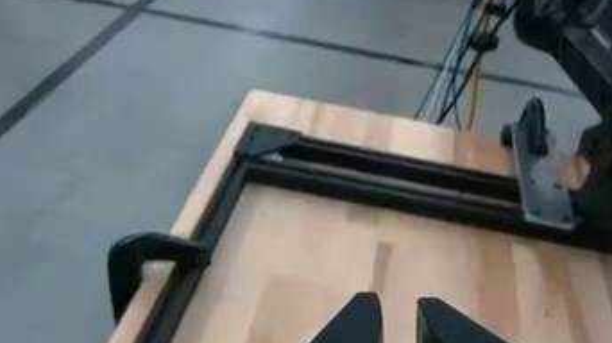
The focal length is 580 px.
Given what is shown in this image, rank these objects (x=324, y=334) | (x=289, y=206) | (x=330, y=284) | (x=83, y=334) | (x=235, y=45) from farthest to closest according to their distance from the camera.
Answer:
(x=235, y=45), (x=83, y=334), (x=289, y=206), (x=330, y=284), (x=324, y=334)

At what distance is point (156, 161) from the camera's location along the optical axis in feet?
6.660

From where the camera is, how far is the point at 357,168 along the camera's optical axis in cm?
62.1

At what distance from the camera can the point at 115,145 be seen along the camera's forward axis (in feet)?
6.844

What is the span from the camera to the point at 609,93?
0.503 metres

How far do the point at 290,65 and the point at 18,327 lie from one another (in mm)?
1660

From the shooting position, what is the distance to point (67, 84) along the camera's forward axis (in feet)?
7.800

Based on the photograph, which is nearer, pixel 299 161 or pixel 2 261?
pixel 299 161

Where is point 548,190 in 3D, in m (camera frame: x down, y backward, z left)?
(0.020, -0.599, -0.258)

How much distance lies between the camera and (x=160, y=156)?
205.2cm

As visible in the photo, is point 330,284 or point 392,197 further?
point 392,197

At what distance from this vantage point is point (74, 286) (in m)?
1.552

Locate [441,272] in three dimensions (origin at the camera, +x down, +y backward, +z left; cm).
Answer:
(9.2, -51.6, -12.3)

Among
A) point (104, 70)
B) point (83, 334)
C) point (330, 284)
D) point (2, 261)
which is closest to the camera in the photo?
point (330, 284)

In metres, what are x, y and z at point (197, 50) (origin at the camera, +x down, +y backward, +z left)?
(-0.542, -2.719, 0.484)

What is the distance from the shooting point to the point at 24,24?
2.766 metres

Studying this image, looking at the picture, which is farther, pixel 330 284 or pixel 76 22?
pixel 76 22

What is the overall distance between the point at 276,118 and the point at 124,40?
2.263 m

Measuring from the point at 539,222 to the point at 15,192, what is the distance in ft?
5.595

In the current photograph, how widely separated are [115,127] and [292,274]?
181.7 cm

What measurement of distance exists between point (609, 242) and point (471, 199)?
143 millimetres

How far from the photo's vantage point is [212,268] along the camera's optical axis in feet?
1.623

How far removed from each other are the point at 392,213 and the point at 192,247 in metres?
0.209
